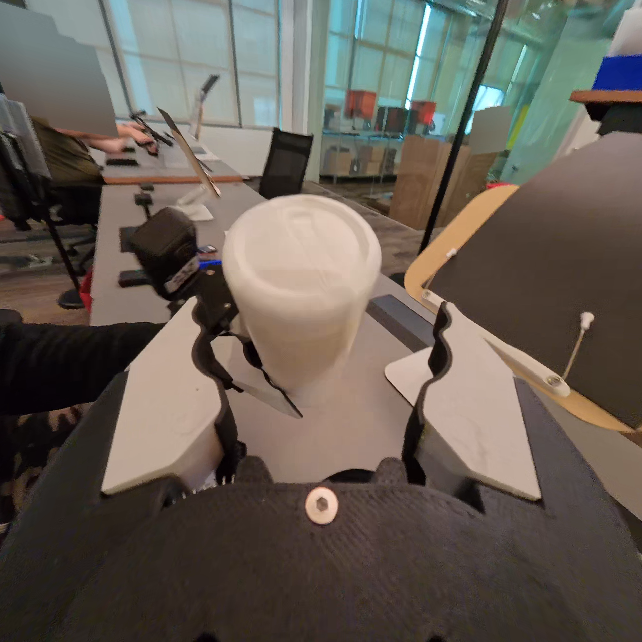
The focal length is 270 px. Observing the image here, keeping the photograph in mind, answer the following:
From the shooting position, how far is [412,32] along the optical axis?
180.04 inches

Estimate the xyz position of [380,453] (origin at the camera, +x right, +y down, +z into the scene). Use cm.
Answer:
(8.7, 19.4, 39.5)

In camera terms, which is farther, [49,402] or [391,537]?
[49,402]

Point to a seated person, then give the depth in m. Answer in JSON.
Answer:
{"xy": [69, 156], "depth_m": 1.586}

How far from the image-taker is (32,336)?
33.8 centimetres

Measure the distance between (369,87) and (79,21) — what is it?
13.287 ft

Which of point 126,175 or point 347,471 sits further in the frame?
point 126,175

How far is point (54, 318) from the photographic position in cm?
158.6

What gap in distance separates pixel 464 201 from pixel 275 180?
2.949 meters

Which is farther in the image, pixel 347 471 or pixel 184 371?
pixel 347 471

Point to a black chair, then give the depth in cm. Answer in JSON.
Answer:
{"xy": [285, 163], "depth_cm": 166.1}

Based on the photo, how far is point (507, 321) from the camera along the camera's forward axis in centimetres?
35.2

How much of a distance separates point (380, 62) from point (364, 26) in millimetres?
535

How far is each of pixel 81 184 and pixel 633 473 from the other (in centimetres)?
254.8

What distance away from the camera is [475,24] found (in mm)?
4325

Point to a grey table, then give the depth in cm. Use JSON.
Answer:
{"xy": [312, 434], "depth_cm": 40.9}

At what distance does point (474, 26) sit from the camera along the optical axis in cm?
434.6

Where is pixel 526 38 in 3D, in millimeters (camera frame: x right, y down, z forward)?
(2761, -3794, 3619)

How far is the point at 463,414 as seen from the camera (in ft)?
0.234

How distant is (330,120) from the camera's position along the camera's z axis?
471.1 cm
